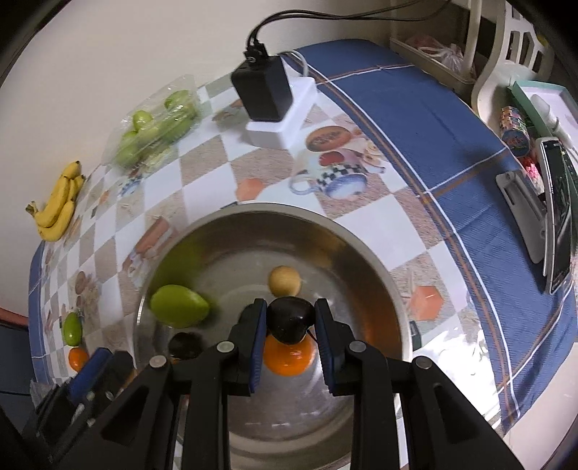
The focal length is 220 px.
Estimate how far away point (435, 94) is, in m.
0.219
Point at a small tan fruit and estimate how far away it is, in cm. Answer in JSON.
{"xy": [284, 280], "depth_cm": 16.5}
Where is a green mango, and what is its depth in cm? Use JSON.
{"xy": [178, 305], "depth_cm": 16.7}
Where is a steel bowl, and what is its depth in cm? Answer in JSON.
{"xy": [365, 253], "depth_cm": 14.6}
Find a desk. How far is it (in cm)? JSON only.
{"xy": [415, 119], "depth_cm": 21.0}
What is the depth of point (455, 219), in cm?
16.8
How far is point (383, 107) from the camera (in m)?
0.225
